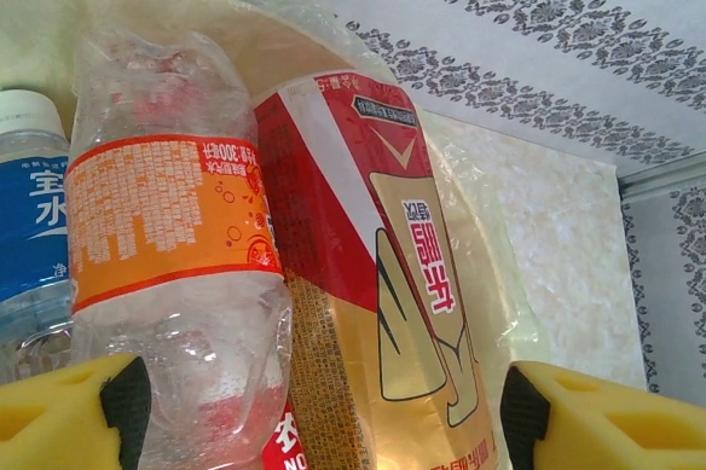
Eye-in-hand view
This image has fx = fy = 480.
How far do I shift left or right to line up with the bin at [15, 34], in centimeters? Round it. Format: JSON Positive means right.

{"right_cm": -11}

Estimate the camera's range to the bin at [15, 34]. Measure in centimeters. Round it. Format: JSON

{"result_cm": 17}

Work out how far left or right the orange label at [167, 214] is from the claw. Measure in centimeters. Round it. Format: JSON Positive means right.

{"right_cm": -4}

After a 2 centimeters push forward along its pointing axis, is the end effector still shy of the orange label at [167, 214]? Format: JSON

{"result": true}

